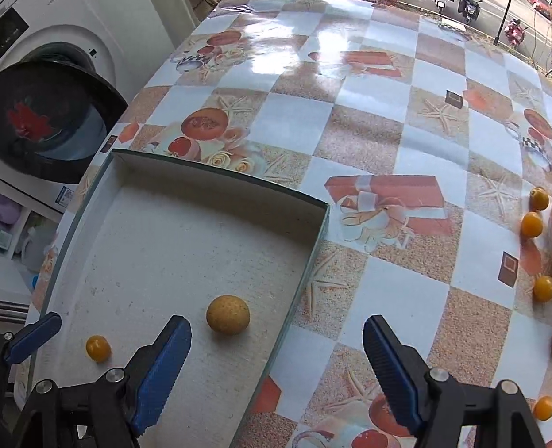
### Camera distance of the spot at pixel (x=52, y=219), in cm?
75.0 cm

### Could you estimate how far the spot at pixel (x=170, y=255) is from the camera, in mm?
205 mm

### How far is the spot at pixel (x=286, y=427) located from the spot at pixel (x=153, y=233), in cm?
18.5 cm

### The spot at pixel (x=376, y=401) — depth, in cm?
14.5 cm

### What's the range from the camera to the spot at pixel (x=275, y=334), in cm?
17.1 cm

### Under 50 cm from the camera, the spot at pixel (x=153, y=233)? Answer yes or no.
yes

